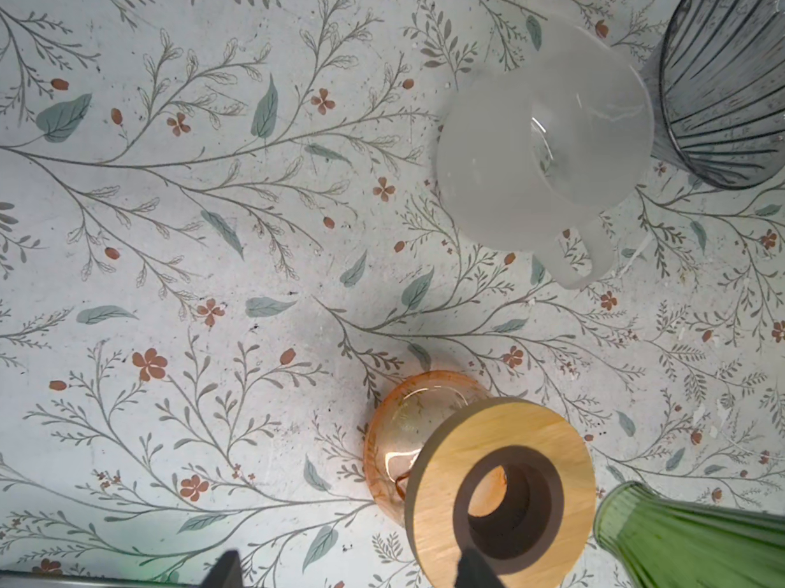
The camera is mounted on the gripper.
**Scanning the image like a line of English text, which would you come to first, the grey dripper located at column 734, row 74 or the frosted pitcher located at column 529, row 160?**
The frosted pitcher

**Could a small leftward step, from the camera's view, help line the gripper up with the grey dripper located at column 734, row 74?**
No

